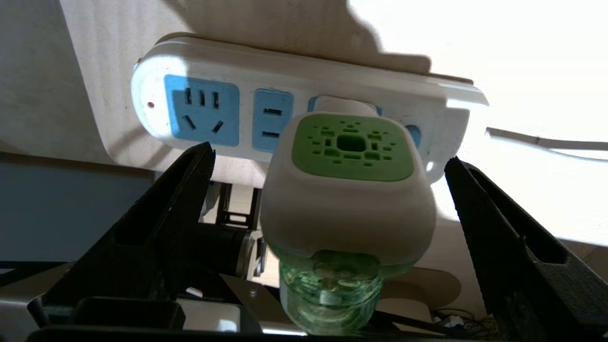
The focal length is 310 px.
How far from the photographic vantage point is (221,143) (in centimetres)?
15.7

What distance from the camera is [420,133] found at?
0.144 m

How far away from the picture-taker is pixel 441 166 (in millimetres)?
155

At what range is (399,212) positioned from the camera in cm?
8.1

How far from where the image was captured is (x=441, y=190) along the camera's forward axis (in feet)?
0.647

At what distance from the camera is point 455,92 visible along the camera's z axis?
13.9 cm

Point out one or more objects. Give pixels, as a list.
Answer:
- power strip [204,109]
